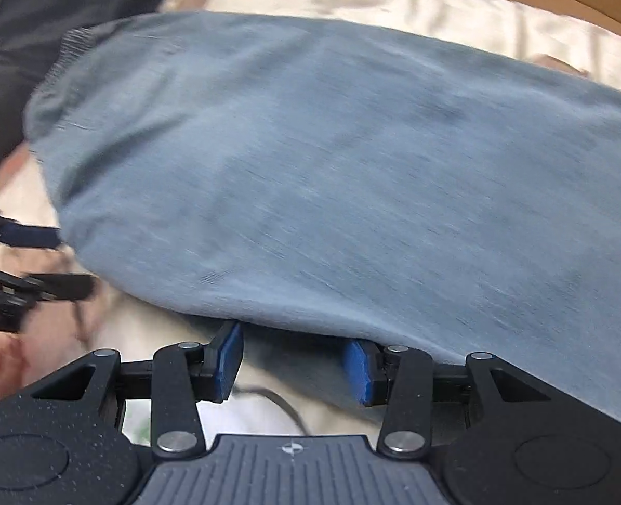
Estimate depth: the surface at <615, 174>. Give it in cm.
15.8 centimeters
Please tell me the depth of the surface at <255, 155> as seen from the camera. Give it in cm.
24.3 centimeters
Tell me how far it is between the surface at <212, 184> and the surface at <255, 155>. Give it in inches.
1.3 inches
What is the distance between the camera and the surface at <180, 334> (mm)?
205 millimeters
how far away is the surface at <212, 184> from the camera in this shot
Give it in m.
0.240 meters
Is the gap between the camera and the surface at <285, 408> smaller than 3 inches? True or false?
False
